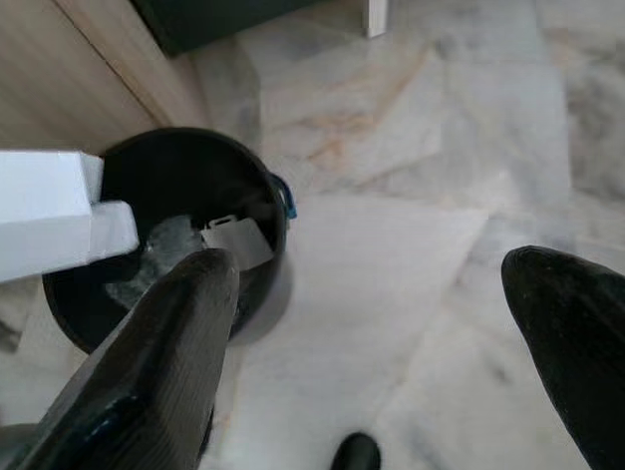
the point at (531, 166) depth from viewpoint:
28.9 inches
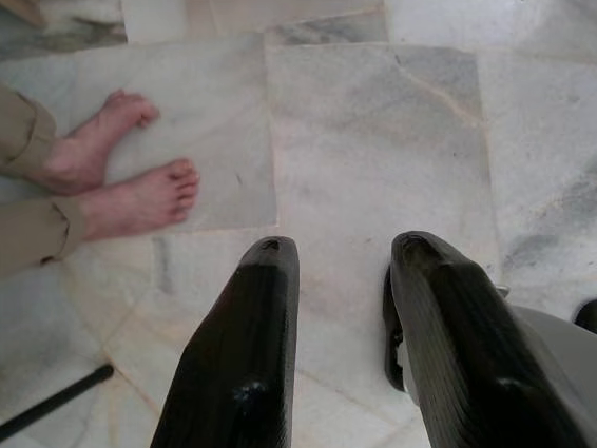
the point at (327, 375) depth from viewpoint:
25.5 inches
